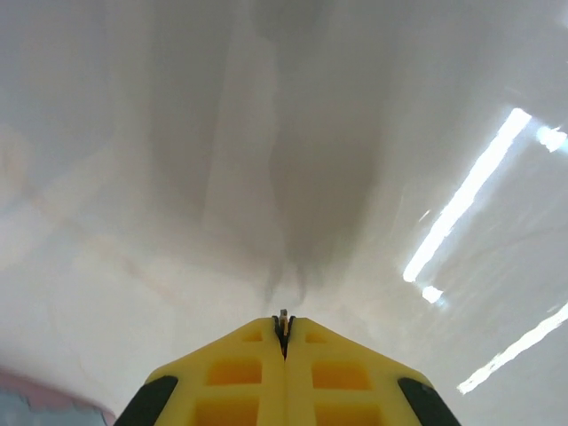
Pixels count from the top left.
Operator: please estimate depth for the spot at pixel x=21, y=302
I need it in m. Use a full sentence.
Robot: In camera coordinates, the spot at pixel x=21, y=302 has a depth of 0.148 m.
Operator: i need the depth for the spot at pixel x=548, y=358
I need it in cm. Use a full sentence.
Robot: From where the picture was taken, the spot at pixel x=548, y=358 is about 10.0 cm away.
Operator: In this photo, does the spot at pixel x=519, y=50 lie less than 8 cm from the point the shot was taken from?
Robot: yes
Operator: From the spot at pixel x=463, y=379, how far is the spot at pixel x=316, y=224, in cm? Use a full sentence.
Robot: As the crow flies, the spot at pixel x=463, y=379 to the spot at pixel x=316, y=224 is 7.7 cm.
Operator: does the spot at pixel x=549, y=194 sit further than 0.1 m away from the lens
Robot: no
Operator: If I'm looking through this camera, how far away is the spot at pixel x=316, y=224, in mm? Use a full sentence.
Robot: From where the picture was taken, the spot at pixel x=316, y=224 is about 90 mm away.
